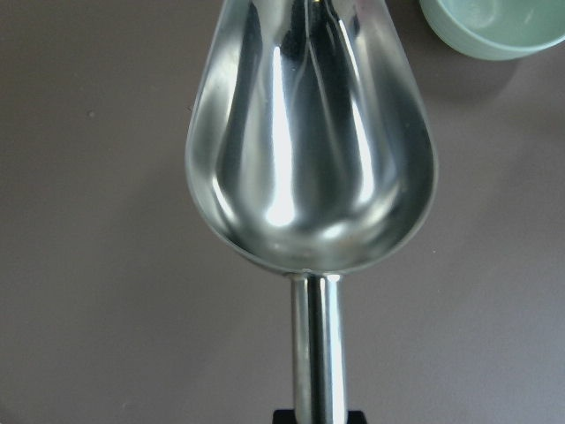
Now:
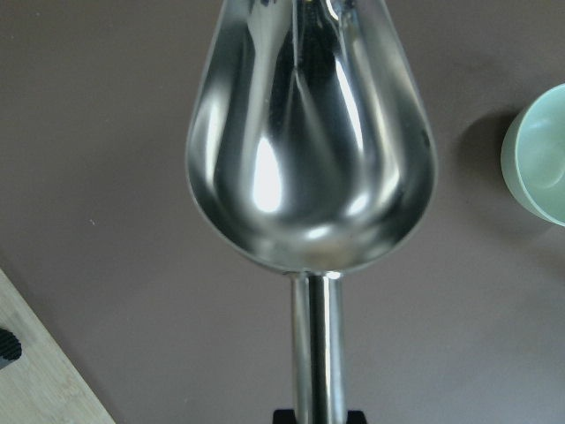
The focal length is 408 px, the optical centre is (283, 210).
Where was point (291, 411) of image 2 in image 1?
on the gripper
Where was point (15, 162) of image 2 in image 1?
out of view
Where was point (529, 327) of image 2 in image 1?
[526, 201]
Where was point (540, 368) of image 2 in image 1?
[557, 248]
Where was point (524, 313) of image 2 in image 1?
[515, 186]
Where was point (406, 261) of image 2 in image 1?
hidden
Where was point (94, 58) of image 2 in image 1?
out of view
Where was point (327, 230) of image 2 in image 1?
moved
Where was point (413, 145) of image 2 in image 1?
on the gripper
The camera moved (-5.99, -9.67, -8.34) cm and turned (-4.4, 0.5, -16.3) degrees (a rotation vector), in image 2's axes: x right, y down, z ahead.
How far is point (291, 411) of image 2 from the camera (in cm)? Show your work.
Same point in image 1: it moves with the camera, so can't triangulate
Depth by eye ≈ 11.6 cm
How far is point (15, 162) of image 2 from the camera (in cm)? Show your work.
Same point in image 1: out of view, so can't triangulate
Depth by eye ≈ 37.8 cm
